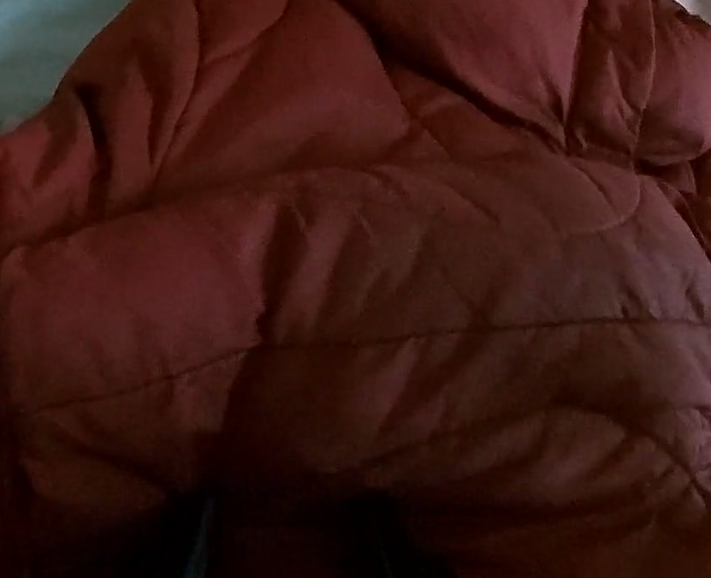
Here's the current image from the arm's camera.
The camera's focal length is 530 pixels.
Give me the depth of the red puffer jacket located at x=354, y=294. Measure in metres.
The red puffer jacket located at x=354, y=294 sits about 0.113 metres away.
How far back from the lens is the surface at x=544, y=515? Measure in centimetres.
11.2 centimetres from the camera.
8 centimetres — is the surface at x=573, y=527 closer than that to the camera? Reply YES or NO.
NO
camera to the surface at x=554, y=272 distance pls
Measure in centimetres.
Its depth is about 12.0 centimetres.
